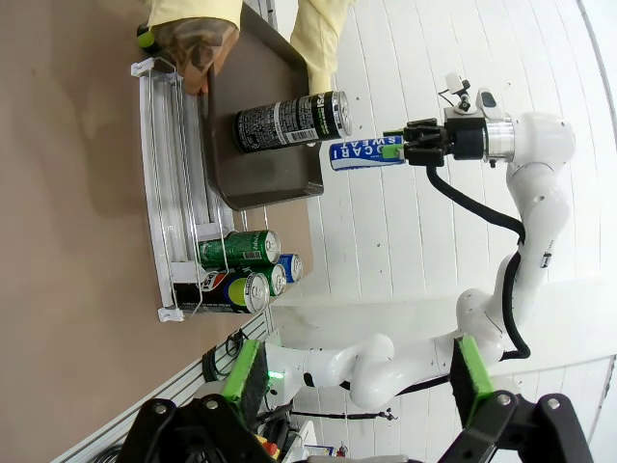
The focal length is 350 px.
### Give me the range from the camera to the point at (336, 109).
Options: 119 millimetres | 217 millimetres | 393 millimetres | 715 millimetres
393 millimetres

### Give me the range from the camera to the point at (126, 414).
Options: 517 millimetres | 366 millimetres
517 millimetres

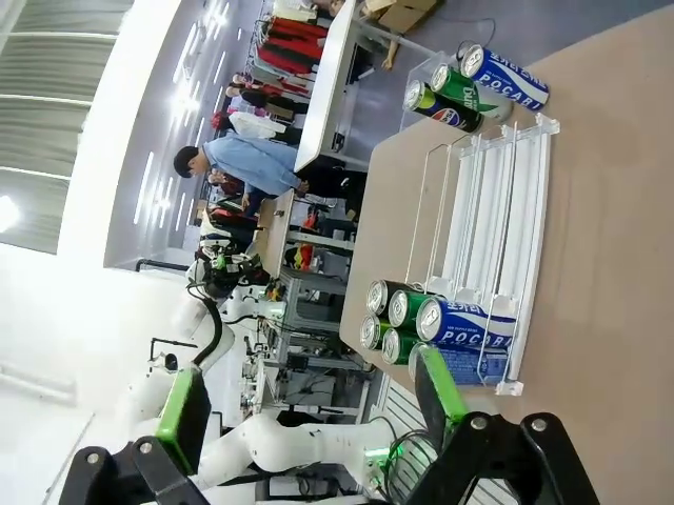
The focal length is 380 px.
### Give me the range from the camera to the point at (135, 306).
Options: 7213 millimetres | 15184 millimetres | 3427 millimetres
3427 millimetres

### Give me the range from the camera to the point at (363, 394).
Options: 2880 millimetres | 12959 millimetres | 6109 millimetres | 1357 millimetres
2880 millimetres

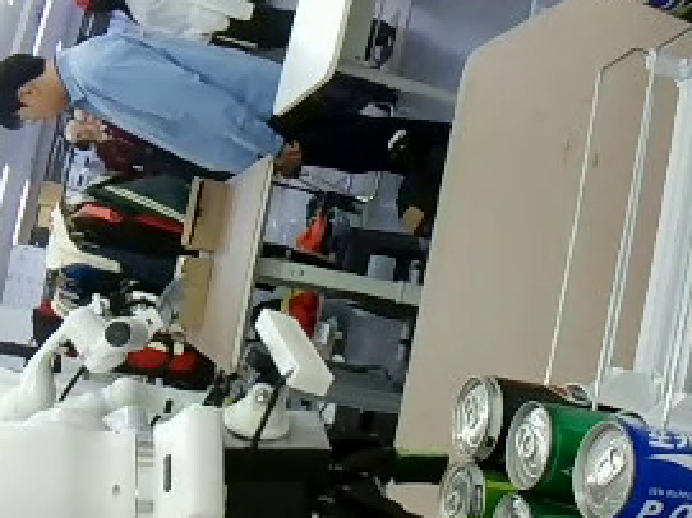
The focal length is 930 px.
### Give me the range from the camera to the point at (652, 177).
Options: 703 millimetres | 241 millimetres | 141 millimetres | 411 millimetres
703 millimetres

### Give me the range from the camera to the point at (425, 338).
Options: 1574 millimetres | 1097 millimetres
1097 millimetres

